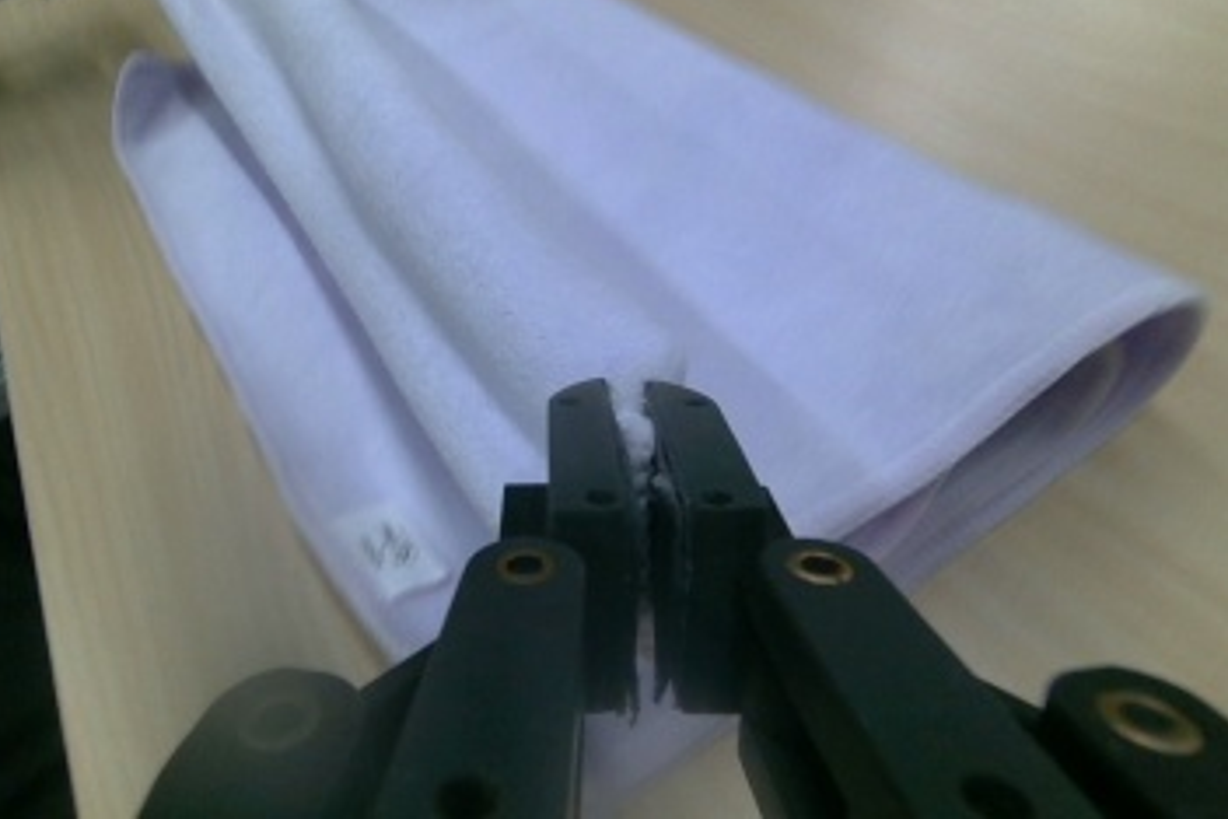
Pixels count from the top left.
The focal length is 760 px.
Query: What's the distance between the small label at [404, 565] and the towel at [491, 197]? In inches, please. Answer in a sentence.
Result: The distance from the small label at [404, 565] to the towel at [491, 197] is 3.6 inches.
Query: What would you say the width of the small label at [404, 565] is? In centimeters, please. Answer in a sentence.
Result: The width of the small label at [404, 565] is 1.4 centimeters.
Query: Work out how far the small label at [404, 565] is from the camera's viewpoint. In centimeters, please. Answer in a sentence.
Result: Along the camera's viewing axis, the small label at [404, 565] is 18.3 centimeters out.
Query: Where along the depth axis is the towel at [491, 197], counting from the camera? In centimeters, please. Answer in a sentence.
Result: The camera sees the towel at [491, 197] at a depth of 18.3 centimeters.
